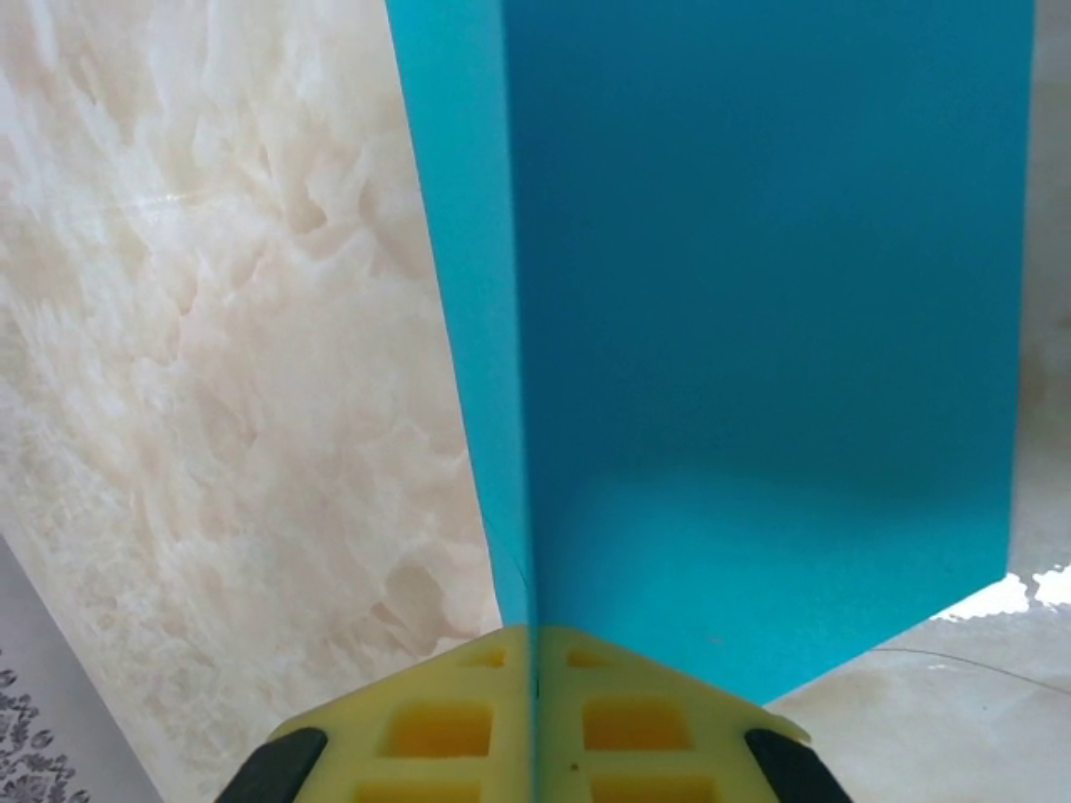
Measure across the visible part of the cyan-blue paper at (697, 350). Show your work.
Actual size ~ 9.5 cm
Edges: (452, 350), (1016, 350)
Size in pixels = 1016 - 452 = 564 px
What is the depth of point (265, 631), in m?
0.26
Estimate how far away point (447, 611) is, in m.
0.17
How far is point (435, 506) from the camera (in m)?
0.16
